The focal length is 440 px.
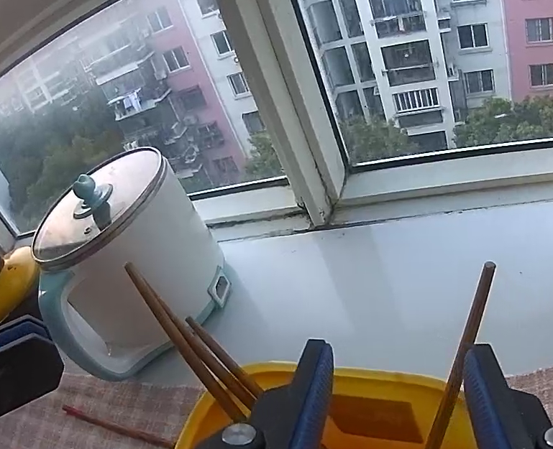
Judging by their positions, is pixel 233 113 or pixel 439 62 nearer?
pixel 439 62

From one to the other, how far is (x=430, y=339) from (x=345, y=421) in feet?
0.479

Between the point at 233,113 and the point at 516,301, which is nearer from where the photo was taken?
the point at 516,301

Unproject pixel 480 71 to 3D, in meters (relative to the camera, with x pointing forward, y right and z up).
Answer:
(0.390, 0.197, 0.157)

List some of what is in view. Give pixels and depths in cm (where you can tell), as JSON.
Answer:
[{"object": "teal handle", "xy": [58, 315], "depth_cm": 35.0}, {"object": "yellow utensil holder", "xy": [217, 417]}]

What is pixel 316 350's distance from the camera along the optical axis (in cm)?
11.3

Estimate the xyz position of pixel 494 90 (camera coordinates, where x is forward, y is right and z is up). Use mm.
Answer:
(398, 216, 142)

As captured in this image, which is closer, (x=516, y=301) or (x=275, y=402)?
(x=275, y=402)

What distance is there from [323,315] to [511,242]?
19.1 cm

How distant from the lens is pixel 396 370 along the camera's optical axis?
0.326 meters

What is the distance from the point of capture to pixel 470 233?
40.1cm

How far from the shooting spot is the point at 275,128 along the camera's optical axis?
0.429 meters

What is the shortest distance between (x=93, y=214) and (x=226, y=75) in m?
0.208

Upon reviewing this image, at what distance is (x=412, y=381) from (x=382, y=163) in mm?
354

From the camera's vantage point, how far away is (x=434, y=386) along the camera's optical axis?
6.44 inches

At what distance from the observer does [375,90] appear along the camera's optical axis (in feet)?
1.438

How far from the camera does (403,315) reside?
36.3 cm

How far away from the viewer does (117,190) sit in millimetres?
412
